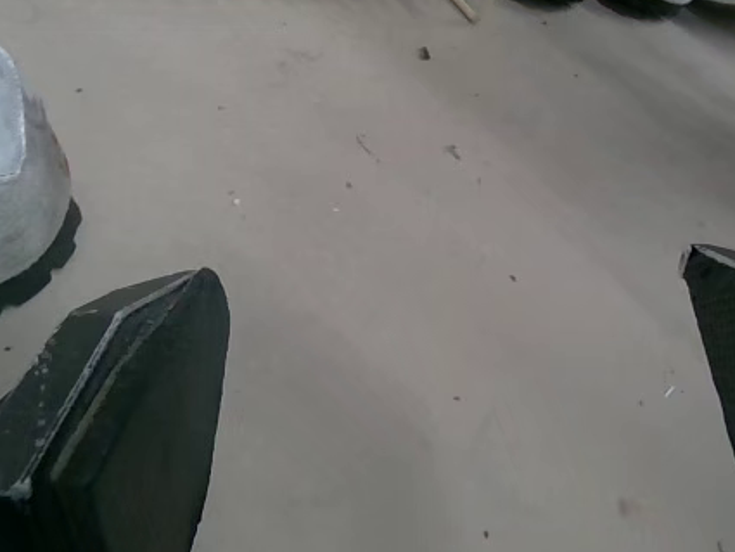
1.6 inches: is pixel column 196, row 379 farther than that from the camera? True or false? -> true
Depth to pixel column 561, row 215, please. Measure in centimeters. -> 24.6 centimeters
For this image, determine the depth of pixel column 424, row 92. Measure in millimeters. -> 272 millimeters
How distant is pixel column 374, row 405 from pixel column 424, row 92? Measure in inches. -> 5.8 inches
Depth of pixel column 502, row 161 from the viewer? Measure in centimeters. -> 25.7 centimeters
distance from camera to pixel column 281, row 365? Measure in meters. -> 0.172 meters
